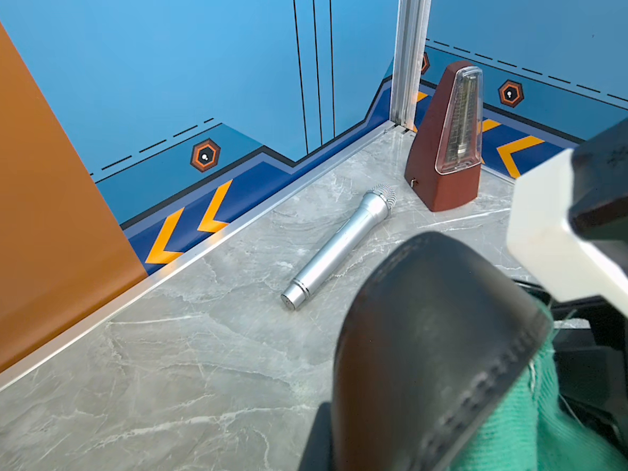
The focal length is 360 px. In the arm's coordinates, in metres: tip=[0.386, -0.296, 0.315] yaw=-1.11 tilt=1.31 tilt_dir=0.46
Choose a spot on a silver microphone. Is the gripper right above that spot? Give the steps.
Silver microphone: at (339, 251)
Spot straight below the gripper: (347, 419)
Error right in the picture: about -0.008 m
Error up in the picture: about 0.304 m
Picture right, in the arm's axes = (cos(yaw), sin(yaw)) = (cos(-1.11), sin(-1.11)) = (0.445, -0.896)
Picture up, in the arm's axes = (-sin(yaw), cos(yaw)) = (0.896, 0.445)
Move = error right * picture right + error up * picture up = -0.008 * (0.445, -0.896) + 0.304 * (0.896, 0.445) = (0.269, 0.142) m
Goal = tip + move = (0.386, -0.296) + (0.269, 0.142) = (0.655, -0.154) m
Length of the move = sqrt(0.269^2 + 0.142^2) = 0.304 m
Lined up (within 0.02 m)? 0.304 >= 0.02, so no
